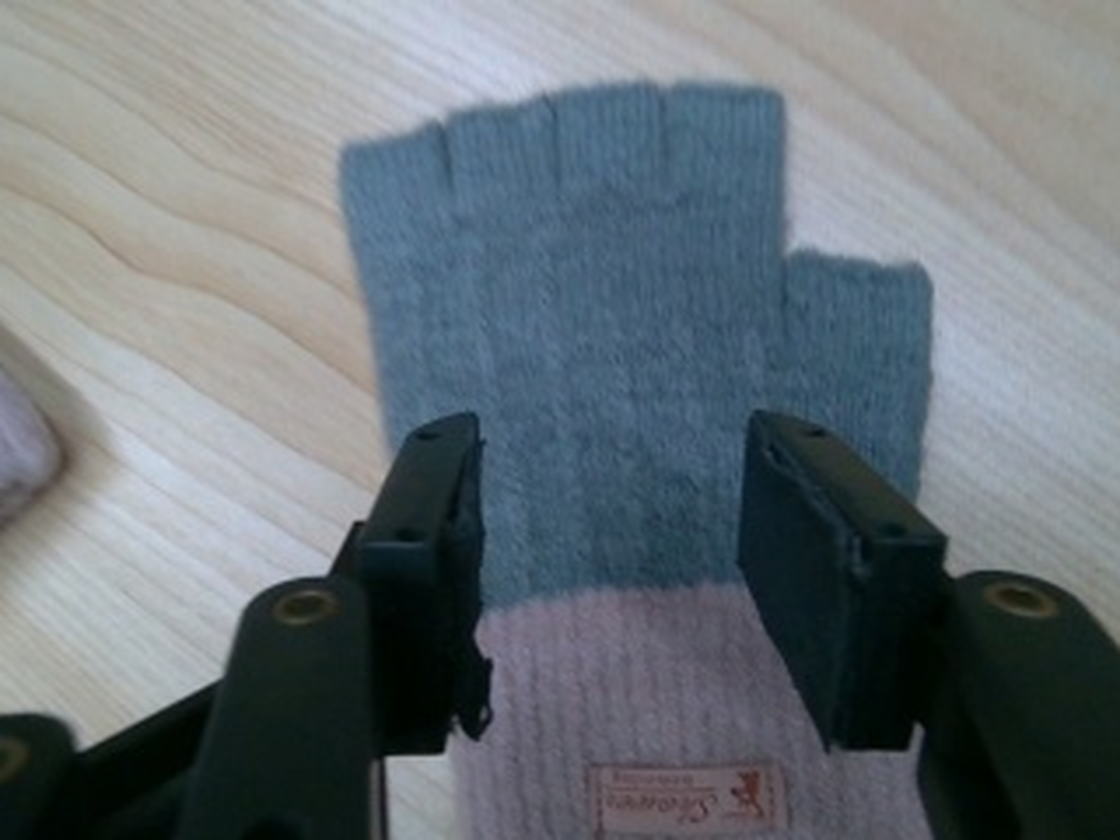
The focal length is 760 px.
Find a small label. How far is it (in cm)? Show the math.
Location: (656, 799)
Edge pixels: (593, 803), (782, 798)
Span in pixels = √((782 - 593)² + (803 - 798)²) = 189 px
True span ≈ 3.4 cm
Depth = focal length × true span / span in pixels = 760 × 3.4 / 189 = 13.7 cm
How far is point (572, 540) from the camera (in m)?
0.146
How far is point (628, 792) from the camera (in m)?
0.139
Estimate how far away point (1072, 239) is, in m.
0.149
